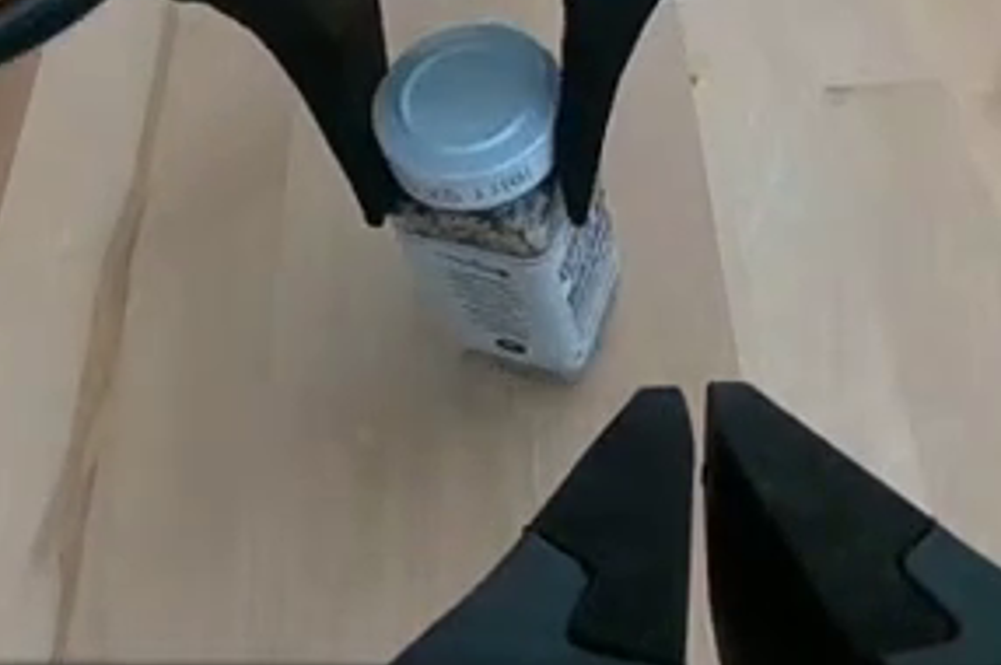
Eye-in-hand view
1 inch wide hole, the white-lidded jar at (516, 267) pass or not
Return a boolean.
False

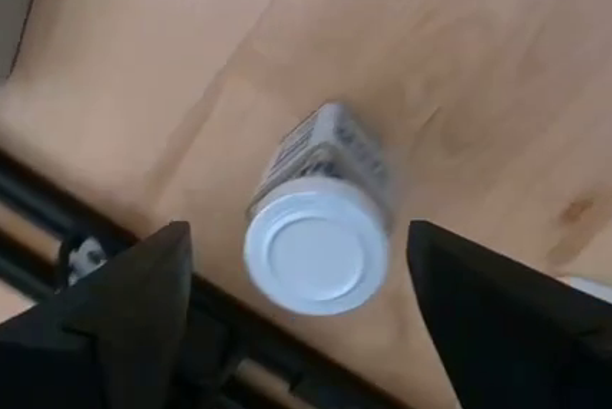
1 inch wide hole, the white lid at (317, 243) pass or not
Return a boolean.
False

